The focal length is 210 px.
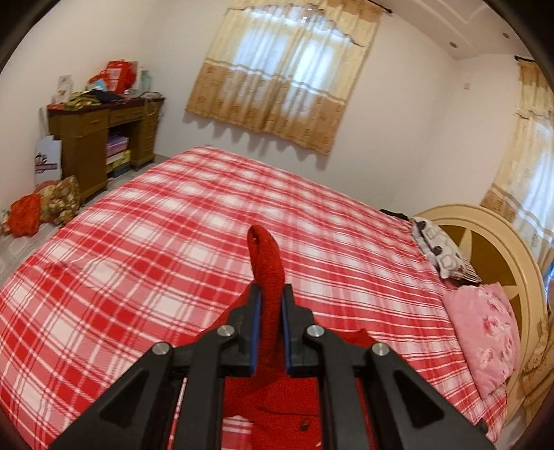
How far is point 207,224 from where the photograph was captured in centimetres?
55.5

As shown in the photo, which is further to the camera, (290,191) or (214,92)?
(214,92)

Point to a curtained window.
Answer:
(287, 69)

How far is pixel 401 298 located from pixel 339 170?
59.93 inches

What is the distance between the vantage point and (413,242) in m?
1.034

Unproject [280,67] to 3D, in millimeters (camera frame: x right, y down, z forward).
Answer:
(74, -1390, 1337)

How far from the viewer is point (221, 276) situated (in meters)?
0.437

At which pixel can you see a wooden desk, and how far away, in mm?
(100, 145), 1014 mm

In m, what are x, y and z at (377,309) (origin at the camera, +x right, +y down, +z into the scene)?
(0.289, 0.202, 0.502)

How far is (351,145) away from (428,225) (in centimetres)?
103.6

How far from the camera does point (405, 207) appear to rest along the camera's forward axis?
1.765m

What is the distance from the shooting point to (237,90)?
1476 millimetres

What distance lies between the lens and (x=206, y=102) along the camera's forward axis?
1533 mm

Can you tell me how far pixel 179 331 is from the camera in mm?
307

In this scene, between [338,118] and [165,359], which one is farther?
[338,118]

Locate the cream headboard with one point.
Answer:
[485,242]

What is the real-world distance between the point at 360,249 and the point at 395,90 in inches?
67.59

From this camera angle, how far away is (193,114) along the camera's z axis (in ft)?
5.408

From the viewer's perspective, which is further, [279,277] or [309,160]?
[309,160]

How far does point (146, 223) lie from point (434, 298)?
3.337 feet
